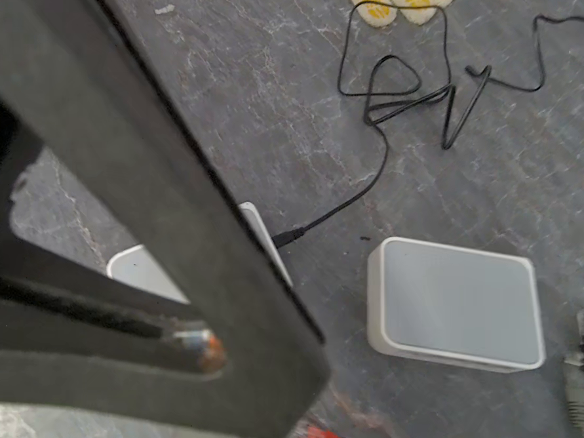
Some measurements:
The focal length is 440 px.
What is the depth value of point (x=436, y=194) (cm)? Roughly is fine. ~36 cm
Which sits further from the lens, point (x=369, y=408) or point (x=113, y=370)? point (x=369, y=408)
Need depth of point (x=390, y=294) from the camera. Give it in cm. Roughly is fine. ~29 cm
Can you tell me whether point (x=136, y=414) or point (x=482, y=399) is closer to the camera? point (x=136, y=414)
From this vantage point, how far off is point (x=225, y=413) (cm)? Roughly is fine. ~7 cm
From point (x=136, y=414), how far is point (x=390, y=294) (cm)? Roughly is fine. ~25 cm
